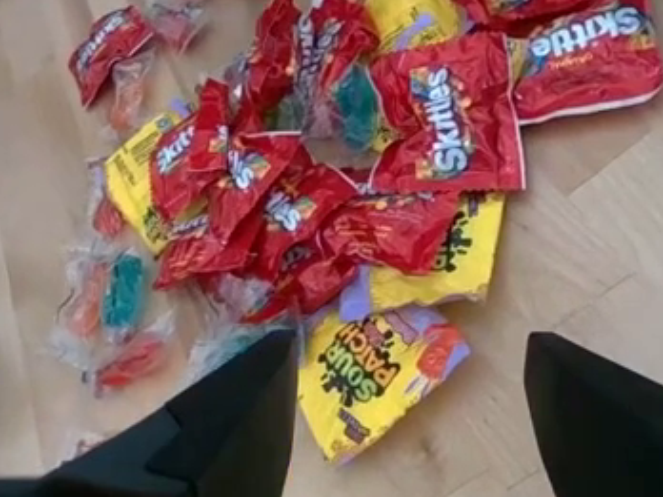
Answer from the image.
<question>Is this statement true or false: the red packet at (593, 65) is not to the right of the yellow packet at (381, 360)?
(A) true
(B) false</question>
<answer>(B)</answer>
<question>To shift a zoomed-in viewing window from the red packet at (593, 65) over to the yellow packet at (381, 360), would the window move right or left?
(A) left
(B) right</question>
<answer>(A)</answer>
